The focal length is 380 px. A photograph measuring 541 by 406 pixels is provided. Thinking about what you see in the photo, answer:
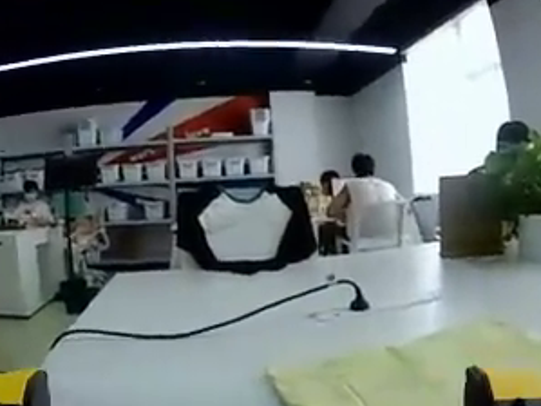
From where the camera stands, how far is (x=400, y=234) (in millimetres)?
2869

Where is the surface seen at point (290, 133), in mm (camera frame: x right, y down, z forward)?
(295, -1025, 5536)

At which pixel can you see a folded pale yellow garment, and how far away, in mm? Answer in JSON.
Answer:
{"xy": [411, 394], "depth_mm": 350}

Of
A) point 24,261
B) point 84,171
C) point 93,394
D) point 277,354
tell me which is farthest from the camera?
point 84,171

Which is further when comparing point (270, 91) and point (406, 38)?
point (270, 91)

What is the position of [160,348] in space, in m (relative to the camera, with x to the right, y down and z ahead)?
(-0.167, 0.221, 0.530)

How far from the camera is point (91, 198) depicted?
504.6cm

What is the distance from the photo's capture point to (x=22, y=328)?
2541 millimetres

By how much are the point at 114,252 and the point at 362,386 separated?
513.1cm

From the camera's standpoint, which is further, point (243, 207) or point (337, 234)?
point (337, 234)

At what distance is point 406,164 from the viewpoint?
454.1 centimetres

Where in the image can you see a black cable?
(216, 325)

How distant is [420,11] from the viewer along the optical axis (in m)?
3.481

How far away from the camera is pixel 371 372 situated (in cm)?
41.2

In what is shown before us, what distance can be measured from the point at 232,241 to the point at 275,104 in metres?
4.580

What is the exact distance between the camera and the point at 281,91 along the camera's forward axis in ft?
18.398

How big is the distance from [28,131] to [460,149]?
5904mm

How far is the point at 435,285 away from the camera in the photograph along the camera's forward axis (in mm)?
784

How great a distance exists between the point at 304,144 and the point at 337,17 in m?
2.222
